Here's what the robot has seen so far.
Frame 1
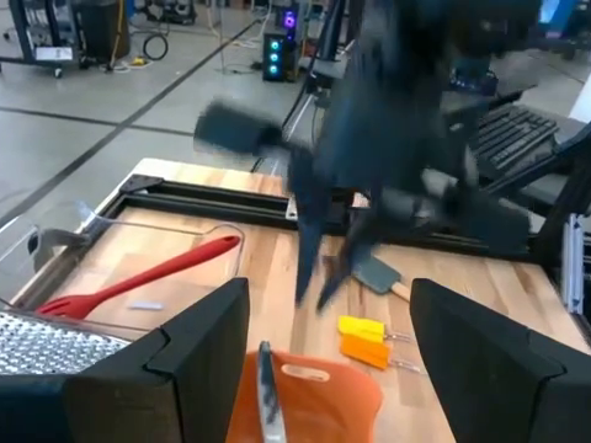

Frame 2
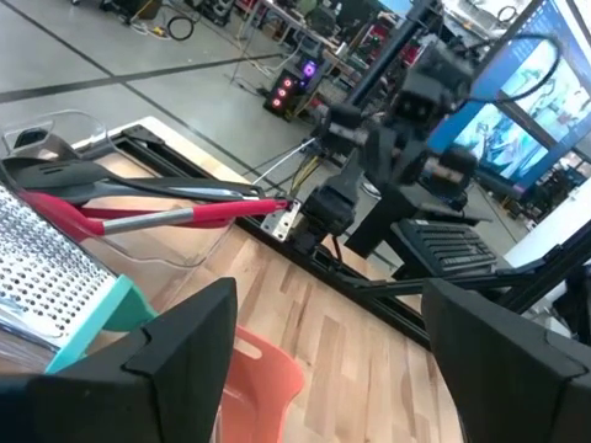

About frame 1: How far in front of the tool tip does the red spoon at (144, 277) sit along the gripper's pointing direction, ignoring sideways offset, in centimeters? 33.1 centimetres
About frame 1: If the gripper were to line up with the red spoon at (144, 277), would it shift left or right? left
